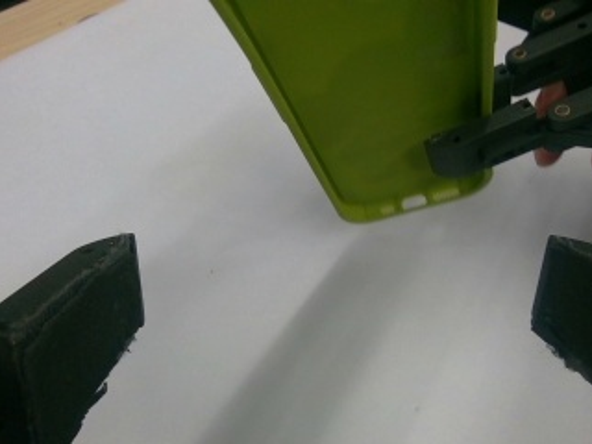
Of the green case @ (x=372, y=91) and pixel (x=289, y=341), the camera is farther from pixel (x=289, y=341).
Of pixel (x=45, y=102) and pixel (x=333, y=413), the camera is farther from pixel (x=45, y=102).
Of pixel (x=343, y=108) and pixel (x=439, y=217), the camera is farther from pixel (x=439, y=217).
